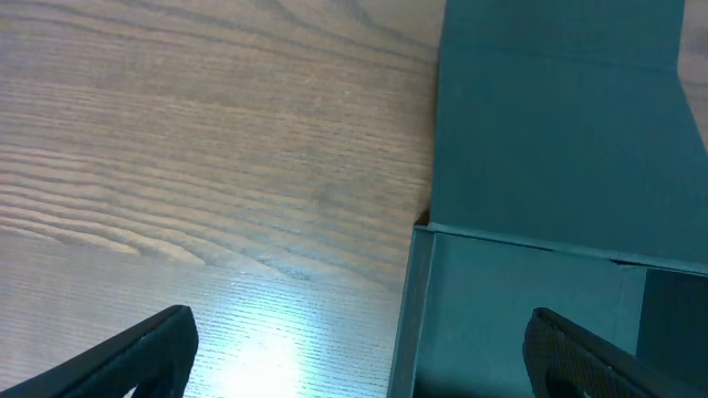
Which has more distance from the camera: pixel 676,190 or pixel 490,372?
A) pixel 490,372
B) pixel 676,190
A) pixel 490,372
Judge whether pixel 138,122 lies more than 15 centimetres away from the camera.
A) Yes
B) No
A) Yes
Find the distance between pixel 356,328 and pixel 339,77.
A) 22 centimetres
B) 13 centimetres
A) 22 centimetres
